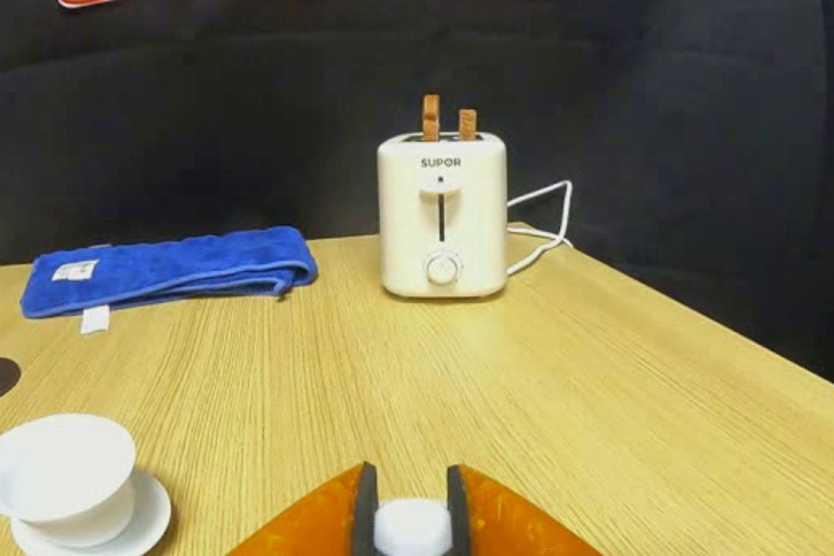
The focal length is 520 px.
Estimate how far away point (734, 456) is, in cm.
24.2
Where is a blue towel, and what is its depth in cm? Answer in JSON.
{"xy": [253, 260], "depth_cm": 58.3}
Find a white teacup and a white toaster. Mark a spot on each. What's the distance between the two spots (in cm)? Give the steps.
White teacup: at (60, 502), depth ≈ 16.3 cm
White toaster: at (440, 174), depth ≈ 48.6 cm
Difference across the image ≈ 27.7 cm
Depth difference = 48.6 - 16.3 = 32.3 cm
Distance = √(difference across the image² + depth difference²) = √(27.7² + 32.3²) = 42.6 cm
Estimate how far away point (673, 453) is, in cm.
25.8
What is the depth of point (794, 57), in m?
0.681
